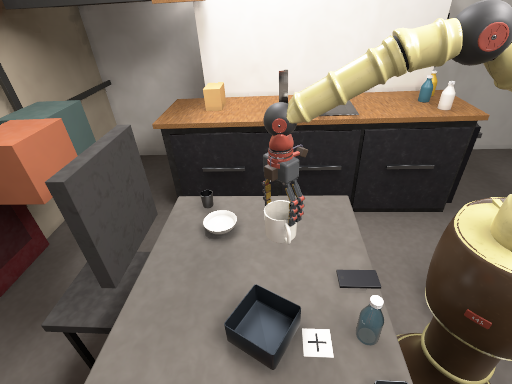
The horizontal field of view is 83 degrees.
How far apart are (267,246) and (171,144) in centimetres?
145.8

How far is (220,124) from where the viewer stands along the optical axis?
2.23 meters

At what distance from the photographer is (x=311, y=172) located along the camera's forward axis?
2426mm

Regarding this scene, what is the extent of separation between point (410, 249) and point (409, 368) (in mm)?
1166

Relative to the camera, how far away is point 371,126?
2199 millimetres

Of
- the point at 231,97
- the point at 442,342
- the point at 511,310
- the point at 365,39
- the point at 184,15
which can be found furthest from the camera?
the point at 184,15

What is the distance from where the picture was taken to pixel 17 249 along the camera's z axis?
7.150 feet

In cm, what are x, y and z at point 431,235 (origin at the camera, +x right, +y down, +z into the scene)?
(142.5, 35.3, 235.3)

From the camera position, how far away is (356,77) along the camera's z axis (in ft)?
1.95

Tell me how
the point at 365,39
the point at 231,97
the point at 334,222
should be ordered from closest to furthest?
the point at 334,222, the point at 365,39, the point at 231,97

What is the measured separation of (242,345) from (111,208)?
672 millimetres

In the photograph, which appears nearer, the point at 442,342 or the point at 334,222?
the point at 442,342

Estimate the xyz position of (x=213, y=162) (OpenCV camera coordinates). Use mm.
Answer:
(-357, -248, 2436)

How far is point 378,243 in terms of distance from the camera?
2.31m

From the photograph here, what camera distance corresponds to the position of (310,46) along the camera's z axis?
250.5 centimetres

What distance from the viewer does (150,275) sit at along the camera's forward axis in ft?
3.87

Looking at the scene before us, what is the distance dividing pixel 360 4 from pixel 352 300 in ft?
7.64

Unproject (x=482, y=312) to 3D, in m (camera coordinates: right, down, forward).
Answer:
(0.619, 0.330, 0.793)

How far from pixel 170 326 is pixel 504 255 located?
1.01 meters

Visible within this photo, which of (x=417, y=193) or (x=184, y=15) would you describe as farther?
(x=184, y=15)

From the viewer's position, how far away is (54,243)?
251.5 centimetres

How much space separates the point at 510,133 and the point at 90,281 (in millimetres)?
4446

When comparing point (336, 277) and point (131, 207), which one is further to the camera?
point (131, 207)
